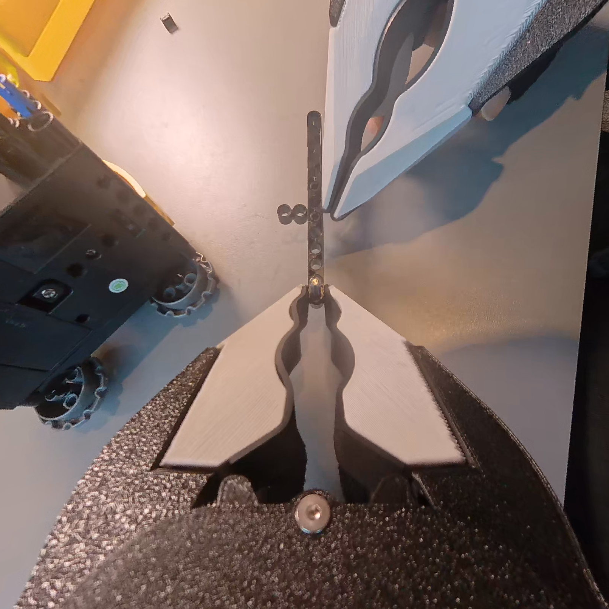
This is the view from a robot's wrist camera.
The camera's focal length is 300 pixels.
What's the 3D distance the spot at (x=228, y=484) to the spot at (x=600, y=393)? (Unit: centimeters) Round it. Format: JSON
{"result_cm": 16}

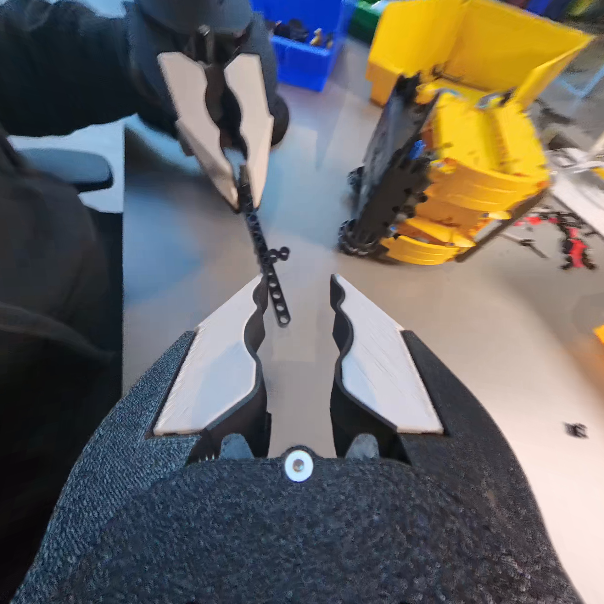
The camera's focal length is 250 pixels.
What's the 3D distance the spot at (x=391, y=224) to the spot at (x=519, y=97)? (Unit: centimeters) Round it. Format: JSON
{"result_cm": 30}

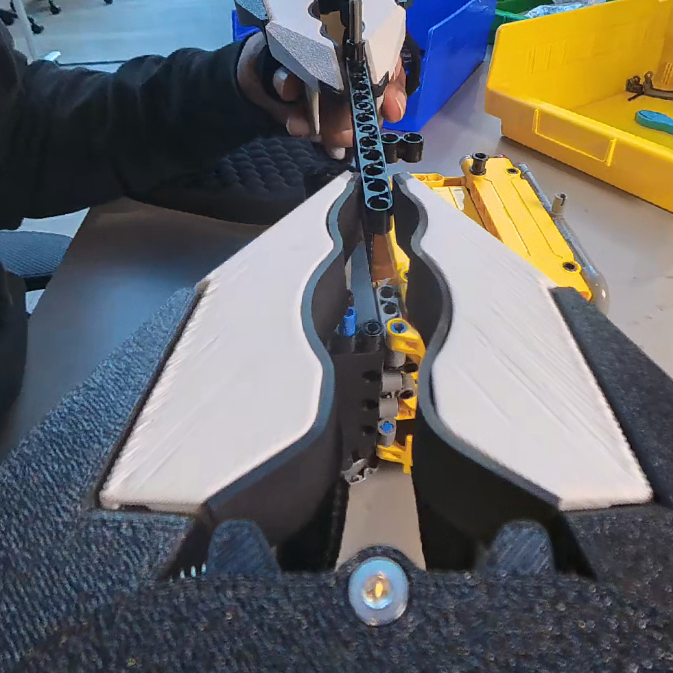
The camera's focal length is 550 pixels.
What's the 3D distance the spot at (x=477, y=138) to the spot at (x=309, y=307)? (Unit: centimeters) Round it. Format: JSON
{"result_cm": 47}

